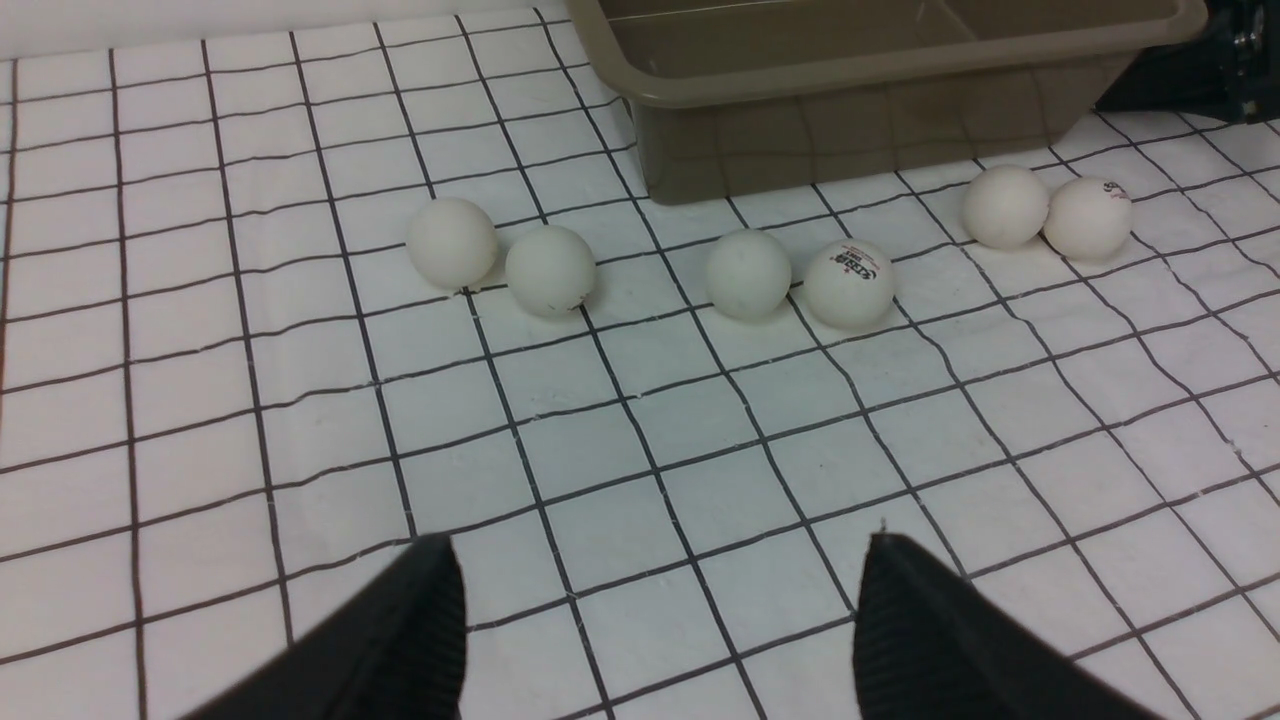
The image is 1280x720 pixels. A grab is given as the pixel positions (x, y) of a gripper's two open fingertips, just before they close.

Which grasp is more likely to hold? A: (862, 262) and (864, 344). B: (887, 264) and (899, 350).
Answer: A

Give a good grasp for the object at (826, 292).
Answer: [[794, 261], [862, 351]]

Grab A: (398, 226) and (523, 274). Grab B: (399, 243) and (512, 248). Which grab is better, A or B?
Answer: B

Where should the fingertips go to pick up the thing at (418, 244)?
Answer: [[387, 287], [516, 229]]

